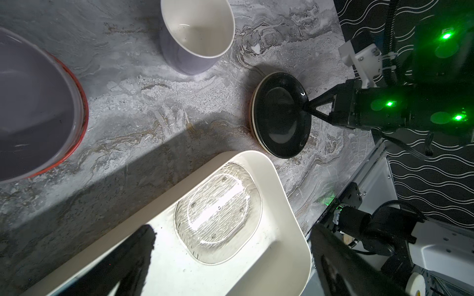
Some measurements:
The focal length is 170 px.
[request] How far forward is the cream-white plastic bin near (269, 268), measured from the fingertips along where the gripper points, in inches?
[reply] The cream-white plastic bin near (269, 268) is 4.7 in ahead.
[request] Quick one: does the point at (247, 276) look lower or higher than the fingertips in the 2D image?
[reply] The point at (247, 276) is lower in the 2D image.
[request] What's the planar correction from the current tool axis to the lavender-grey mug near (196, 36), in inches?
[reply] The alignment correction needed for the lavender-grey mug near (196, 36) in the gripper frame is 2.1 in to the left and 4.1 in up.
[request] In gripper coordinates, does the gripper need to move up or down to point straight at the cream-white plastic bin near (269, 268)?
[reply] To aim directly at the cream-white plastic bin near (269, 268), the end effector must shift, in its own frame, down.
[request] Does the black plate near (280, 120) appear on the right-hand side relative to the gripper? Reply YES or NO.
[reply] YES
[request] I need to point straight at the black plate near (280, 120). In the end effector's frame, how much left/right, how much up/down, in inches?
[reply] The alignment correction needed for the black plate near (280, 120) in the end effector's frame is 4.0 in to the right and 1.4 in down.
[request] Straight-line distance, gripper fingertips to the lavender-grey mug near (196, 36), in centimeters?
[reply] It measures 27.4 cm.
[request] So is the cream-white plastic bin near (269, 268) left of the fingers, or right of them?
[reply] Right.
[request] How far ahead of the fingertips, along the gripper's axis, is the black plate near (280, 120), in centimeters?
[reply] 25.8 cm more.
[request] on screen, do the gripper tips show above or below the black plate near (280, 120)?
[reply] The gripper tips appear below the black plate near (280, 120) in the shot.
